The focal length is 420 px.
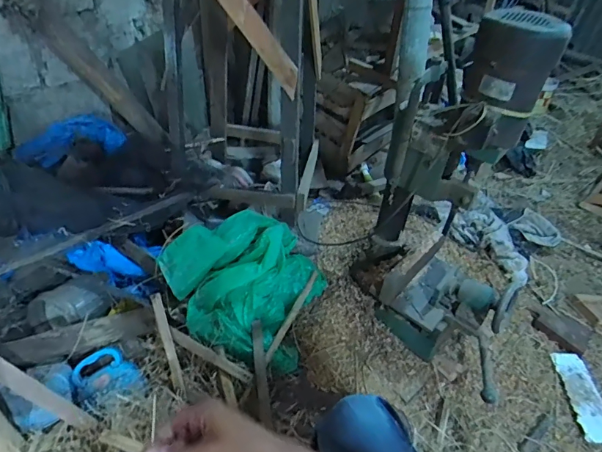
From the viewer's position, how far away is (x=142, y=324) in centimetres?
94.2

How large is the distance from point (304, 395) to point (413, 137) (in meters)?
0.60

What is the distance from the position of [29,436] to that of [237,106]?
1235mm

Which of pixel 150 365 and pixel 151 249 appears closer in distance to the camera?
pixel 150 365

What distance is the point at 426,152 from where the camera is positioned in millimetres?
835

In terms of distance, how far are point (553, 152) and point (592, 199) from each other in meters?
0.46

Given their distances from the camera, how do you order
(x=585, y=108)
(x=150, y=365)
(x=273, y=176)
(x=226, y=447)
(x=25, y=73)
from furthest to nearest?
(x=585, y=108) → (x=273, y=176) → (x=25, y=73) → (x=150, y=365) → (x=226, y=447)

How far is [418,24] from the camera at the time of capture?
4.018 ft

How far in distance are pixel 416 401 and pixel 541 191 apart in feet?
4.15

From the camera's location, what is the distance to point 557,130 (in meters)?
2.18

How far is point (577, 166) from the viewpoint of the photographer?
6.755ft

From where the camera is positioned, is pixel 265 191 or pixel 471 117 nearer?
pixel 471 117

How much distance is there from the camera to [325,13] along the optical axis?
2041 mm

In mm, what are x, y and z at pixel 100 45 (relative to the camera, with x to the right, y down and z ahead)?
(-611, -550, 1279)

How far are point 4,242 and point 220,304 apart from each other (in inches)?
18.28

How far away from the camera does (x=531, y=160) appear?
1989mm

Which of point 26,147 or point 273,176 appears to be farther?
point 273,176

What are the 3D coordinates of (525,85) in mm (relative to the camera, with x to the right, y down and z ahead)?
(362, -226, 669)

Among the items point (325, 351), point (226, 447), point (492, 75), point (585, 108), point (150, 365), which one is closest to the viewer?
point (226, 447)

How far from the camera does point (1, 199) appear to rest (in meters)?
0.85

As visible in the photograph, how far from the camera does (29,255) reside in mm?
884

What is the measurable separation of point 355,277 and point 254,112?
84.3 cm

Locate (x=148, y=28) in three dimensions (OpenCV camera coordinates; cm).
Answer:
(-49.7, -64.2, 136.3)
